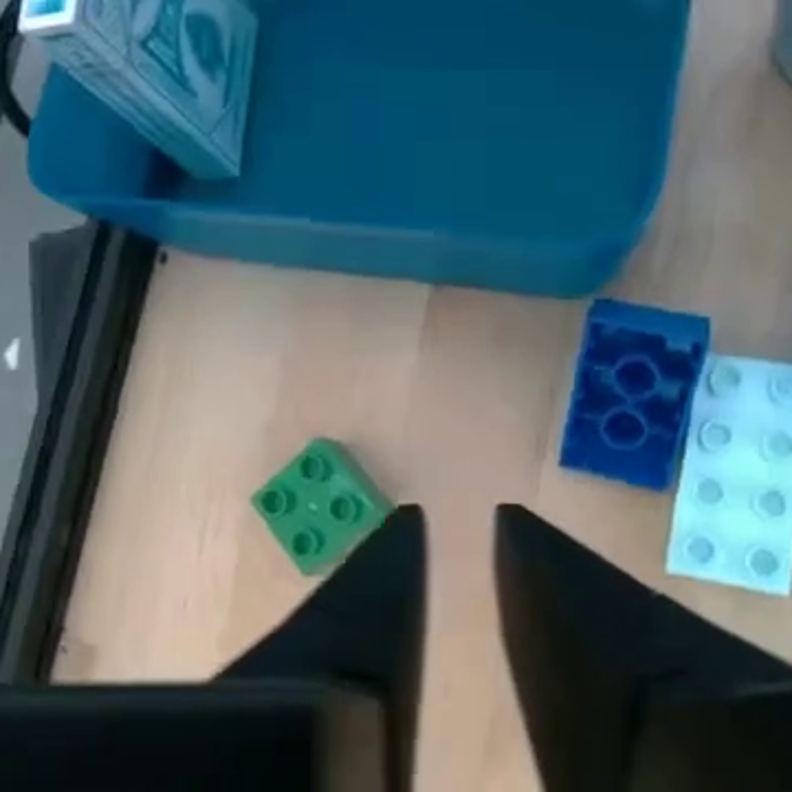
If the arm must approach the small green brick at (322,504) from the side without crossing over the printed card at (146,71) in the image, should it come from the left or right?
Answer: right
Seen by the camera, which item is not farther left, the printed card at (146,71) or the small green brick at (322,504)?
Answer: the small green brick
